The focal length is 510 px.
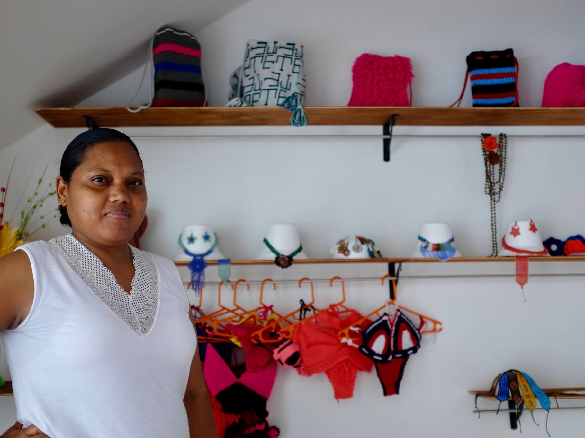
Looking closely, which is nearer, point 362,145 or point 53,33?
point 53,33

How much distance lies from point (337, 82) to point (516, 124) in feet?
3.14

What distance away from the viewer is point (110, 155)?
43.4 inches

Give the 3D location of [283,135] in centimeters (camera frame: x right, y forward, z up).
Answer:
(-4, 264, 44)

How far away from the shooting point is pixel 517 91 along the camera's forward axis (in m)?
2.56

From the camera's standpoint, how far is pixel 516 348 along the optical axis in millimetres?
2606

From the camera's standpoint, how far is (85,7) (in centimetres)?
187

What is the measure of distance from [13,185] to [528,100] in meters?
2.70

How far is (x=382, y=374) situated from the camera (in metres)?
2.43

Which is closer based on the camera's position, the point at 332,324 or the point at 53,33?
the point at 53,33

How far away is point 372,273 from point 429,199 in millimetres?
498

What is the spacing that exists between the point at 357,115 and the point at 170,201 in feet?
3.40

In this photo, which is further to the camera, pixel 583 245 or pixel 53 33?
pixel 583 245

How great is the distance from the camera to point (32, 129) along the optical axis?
2509 mm

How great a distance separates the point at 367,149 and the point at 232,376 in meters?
1.32

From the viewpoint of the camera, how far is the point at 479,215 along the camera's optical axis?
8.76 feet

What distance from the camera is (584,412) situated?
2604 millimetres

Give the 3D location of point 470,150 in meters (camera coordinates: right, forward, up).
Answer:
(0.95, 2.70, 0.37)

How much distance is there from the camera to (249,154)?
262 centimetres

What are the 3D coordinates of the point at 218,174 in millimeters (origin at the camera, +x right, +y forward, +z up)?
(-383, 2609, 231)

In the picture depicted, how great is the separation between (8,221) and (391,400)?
81.5 inches
